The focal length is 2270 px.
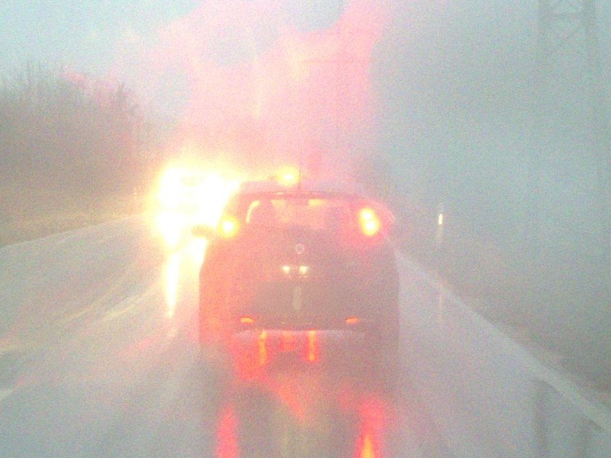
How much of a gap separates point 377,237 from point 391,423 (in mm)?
1432

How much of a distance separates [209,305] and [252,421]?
0.98 metres

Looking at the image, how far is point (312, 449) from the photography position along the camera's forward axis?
692 inches

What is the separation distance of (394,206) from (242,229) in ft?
3.97

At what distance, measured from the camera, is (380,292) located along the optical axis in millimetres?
17605

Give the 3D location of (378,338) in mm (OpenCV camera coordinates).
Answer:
(570, 842, 17623)

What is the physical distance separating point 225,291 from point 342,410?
1.29m

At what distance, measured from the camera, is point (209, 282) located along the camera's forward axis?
1753 centimetres

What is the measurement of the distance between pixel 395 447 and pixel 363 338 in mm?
877

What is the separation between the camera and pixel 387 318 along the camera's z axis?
17592 mm

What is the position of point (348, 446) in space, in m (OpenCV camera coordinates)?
(0.33, 1.67, 17.55)

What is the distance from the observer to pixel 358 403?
17480 mm

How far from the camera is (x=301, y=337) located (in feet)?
57.6

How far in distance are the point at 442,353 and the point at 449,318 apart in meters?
0.28

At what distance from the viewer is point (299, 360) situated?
57.6 feet

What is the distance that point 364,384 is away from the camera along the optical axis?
57.6 feet

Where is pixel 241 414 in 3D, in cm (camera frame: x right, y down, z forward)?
(-50, 141, 1739)

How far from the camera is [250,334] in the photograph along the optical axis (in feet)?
57.7
